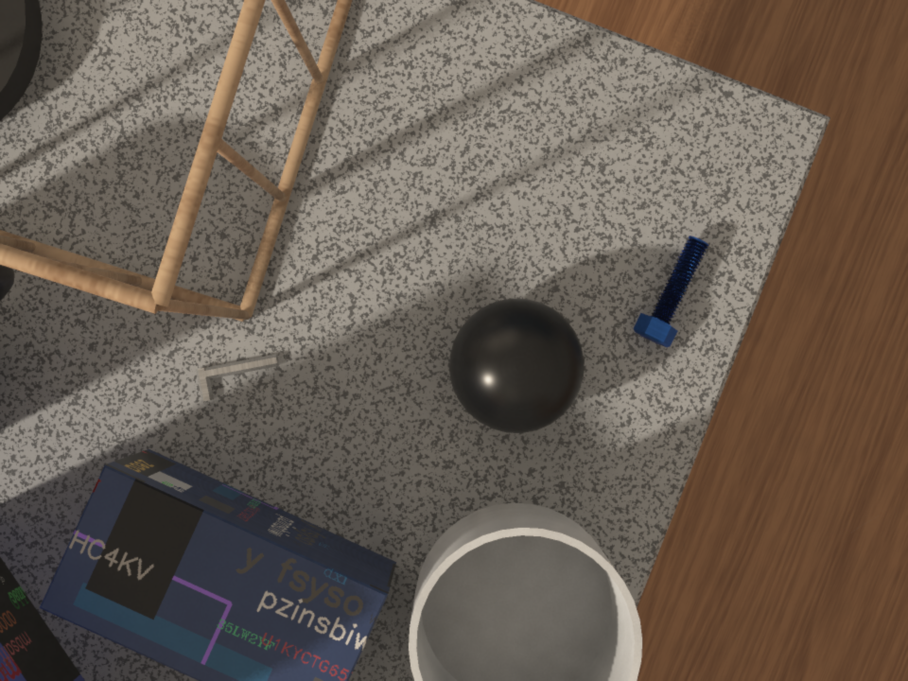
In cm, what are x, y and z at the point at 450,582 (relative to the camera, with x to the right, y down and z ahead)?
(-0.1, 10.6, 60.9)

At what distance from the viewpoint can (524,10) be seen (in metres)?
0.613

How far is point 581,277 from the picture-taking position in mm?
613

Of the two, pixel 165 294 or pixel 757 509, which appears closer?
pixel 165 294

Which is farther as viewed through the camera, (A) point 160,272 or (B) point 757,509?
(B) point 757,509

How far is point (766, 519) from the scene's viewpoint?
147.0 centimetres

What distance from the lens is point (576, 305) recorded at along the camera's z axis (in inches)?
24.12

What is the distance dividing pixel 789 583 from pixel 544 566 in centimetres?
93.0

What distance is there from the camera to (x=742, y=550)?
147.0cm

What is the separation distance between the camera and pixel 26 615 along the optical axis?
1.963ft

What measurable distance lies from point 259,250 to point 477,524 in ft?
0.503

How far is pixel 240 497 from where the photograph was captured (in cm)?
59.5

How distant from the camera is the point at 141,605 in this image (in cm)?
53.3

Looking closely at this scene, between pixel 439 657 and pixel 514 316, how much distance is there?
158 mm

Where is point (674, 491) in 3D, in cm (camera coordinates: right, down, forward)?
(9.7, 6.7, 61.3)

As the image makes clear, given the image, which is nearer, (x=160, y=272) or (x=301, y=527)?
(x=160, y=272)

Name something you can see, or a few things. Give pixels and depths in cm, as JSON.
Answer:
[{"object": "ball", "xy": [516, 365], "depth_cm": 55.6}, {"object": "box", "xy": [216, 578], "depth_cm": 53.3}]

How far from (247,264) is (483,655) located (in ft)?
0.659
